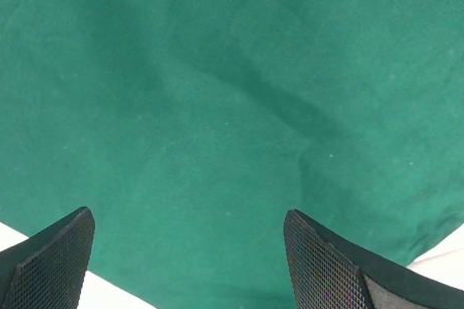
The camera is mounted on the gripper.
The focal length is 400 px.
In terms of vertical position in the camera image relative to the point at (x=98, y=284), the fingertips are further up.
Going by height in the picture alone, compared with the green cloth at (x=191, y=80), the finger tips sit lower.
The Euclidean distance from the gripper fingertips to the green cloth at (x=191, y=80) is 3.8 inches.
